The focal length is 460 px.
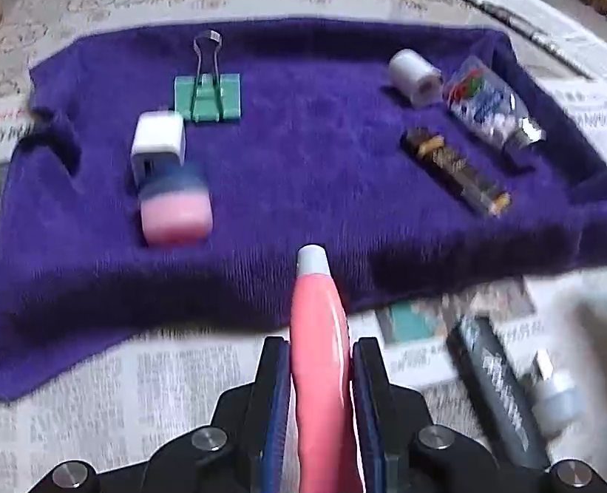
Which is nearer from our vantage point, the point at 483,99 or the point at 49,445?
the point at 49,445

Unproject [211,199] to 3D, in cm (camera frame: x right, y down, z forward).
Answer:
(-4.7, -2.4, 22.8)

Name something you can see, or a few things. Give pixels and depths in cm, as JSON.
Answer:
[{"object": "small white roll", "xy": [415, 78], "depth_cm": 28.8}, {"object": "purple towel", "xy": [312, 182], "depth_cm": 24.4}, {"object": "slim pink pen", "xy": [323, 389], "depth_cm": 11.2}, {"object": "matte black oblong lighter", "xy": [500, 396], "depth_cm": 17.1}, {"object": "green binder clip", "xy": [208, 93], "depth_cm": 26.4}]

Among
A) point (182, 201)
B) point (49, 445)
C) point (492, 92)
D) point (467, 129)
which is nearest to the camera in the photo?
point (49, 445)

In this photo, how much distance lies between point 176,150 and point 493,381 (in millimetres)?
182

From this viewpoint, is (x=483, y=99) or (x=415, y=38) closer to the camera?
(x=483, y=99)

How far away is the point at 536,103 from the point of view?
0.290 meters

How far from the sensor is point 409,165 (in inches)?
10.27

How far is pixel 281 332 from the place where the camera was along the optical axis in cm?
19.1

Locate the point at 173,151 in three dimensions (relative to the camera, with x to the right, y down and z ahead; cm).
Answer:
(-6.5, -4.7, 21.6)

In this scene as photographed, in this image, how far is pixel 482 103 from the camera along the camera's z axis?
27.5cm

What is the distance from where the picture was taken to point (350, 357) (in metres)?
0.119

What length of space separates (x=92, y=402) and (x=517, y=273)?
20.9 cm

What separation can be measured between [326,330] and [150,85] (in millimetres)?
232

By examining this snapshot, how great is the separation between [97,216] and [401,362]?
0.161 meters

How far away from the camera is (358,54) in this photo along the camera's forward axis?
327 mm

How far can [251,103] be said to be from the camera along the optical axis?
0.932 feet

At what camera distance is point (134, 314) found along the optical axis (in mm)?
175
